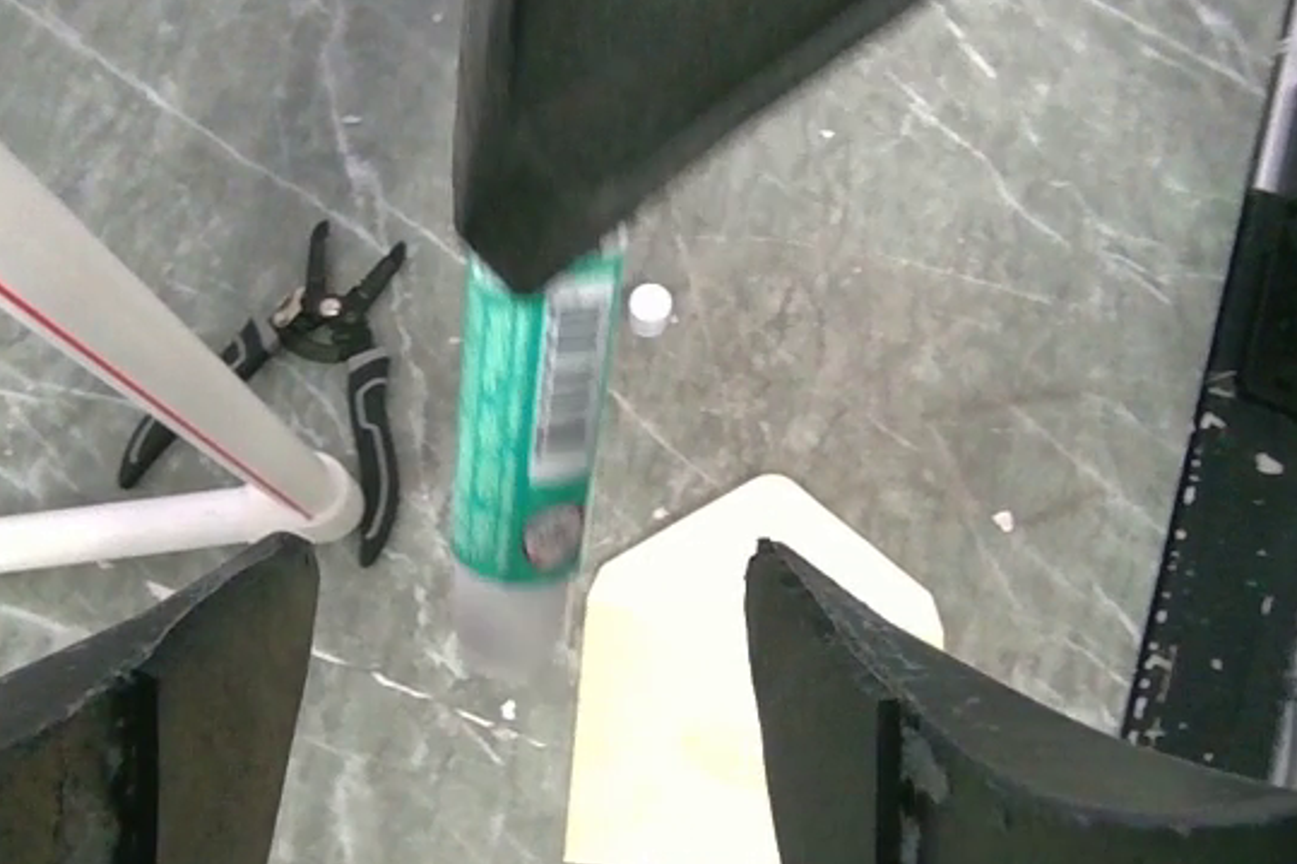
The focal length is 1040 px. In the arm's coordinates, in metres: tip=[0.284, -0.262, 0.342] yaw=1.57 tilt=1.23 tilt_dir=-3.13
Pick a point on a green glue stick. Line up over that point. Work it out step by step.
Green glue stick: pixel (535, 338)
Going straight down, the gripper lands at: (530, 556)
Gap right in the image ≈ 0.002 m
Gap up in the image ≈ 0.018 m
Image right, in the arm's axes = (cos(yaw), sin(yaw)) = (cos(1.57), sin(1.57)) = (0.001, 1.000)
Image up, in the arm's axes = (-sin(yaw), cos(yaw)) = (-1.000, 0.001)
Move = gap right · image right + gap up · image up = 0.002 · (0.001, 1.000) + 0.018 · (-1.000, 0.001) = (-0.018, 0.002) m
Target = tip + move = (0.284, -0.262) + (-0.018, 0.002) = (0.266, -0.260) m
Distance to move = √((-0.018)² + 0.002²) = 0.018 m
Already lined up (within 0.02 m)? 0.018 < 0.02, so yes
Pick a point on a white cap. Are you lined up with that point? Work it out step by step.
White cap: pixel (648, 306)
Going straight down, the gripper lands at: (530, 556)
Gap right in the image ≈ 0.034 m
Gap up in the image ≈ 0.195 m
Image right, in the arm's axes = (cos(yaw), sin(yaw)) = (cos(1.57), sin(1.57)) = (0.001, 1.000)
Image up, in the arm's axes = (-sin(yaw), cos(yaw)) = (-1.000, 0.001)
Move = gap right · image right + gap up · image up = 0.034 · (0.001, 1.000) + 0.195 · (-1.000, 0.001) = (-0.195, 0.034) m
Target = tip + move = (0.284, -0.262) + (-0.195, 0.034) = (0.089, -0.228) m
Distance to move = √((-0.195)² + 0.034²) = 0.198 m
Lined up (within 0.02 m)? 0.198 ≥ 0.02, so no
